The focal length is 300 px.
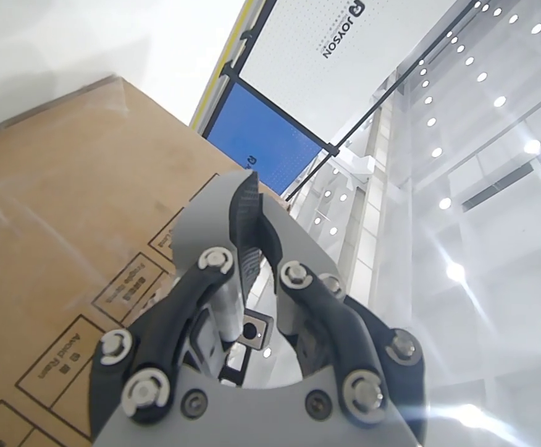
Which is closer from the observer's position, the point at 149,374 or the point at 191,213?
the point at 149,374

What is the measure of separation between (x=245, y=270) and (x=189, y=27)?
9.28 inches

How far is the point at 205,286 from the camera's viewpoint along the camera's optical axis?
86 mm

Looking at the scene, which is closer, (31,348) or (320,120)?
(31,348)

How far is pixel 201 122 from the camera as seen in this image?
2652 millimetres

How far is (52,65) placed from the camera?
0.14m

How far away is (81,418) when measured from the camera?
0.09 m

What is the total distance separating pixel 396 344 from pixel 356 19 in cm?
223.0

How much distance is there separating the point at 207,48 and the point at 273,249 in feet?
0.93

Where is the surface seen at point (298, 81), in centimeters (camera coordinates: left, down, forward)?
(-21.7, -107.7, 215.8)

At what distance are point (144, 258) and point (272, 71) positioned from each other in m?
2.36

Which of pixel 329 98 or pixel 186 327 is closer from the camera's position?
pixel 186 327

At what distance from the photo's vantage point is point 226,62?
7.295 feet

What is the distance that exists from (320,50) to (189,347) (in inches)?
90.26

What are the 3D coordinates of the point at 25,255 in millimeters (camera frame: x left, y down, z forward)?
(91, 12, 104)

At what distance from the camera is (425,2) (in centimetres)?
161.3

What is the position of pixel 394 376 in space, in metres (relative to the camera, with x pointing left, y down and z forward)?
(-0.028, 0.035, 0.071)

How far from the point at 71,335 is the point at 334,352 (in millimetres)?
89

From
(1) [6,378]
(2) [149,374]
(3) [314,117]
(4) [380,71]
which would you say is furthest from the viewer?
(3) [314,117]

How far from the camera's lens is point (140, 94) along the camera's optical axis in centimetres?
17.5

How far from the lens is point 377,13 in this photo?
172.4 centimetres

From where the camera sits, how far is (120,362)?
0.228 feet

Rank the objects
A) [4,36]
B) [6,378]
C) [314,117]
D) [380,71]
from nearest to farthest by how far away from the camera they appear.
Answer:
[6,378] < [4,36] < [380,71] < [314,117]
